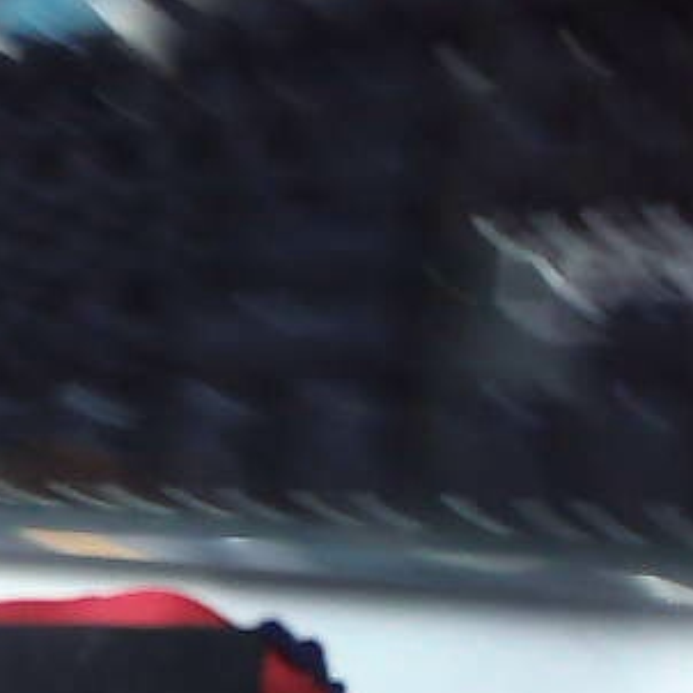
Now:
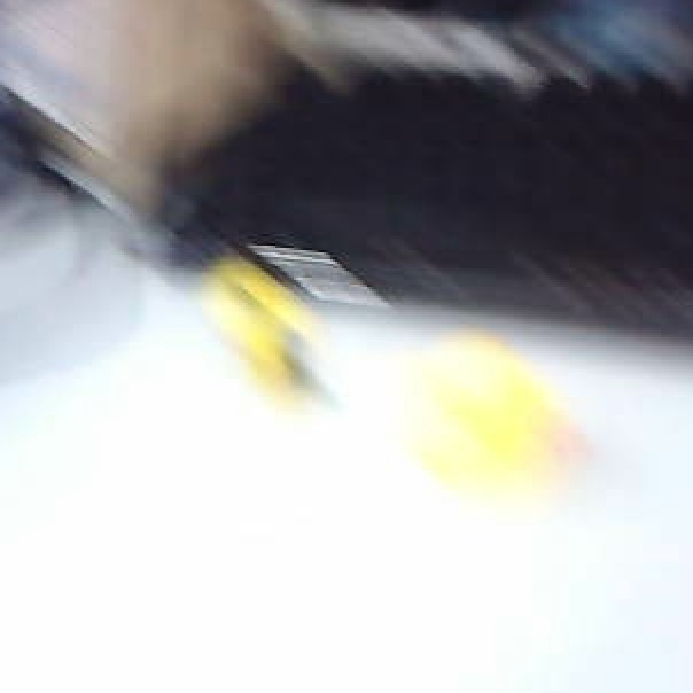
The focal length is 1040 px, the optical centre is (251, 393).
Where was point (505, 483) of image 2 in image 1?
out of view
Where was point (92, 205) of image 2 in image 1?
out of view
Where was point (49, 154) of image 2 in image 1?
out of view
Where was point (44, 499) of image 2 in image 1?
out of view
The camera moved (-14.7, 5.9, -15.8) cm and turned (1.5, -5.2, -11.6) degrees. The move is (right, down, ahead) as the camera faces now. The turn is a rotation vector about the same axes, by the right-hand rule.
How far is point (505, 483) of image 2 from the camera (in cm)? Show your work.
Match in image 1: out of view, so can't triangulate
Depth ~ 34.1 cm
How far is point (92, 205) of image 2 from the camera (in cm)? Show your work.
Match in image 1: out of view, so can't triangulate
Depth ~ 50.5 cm
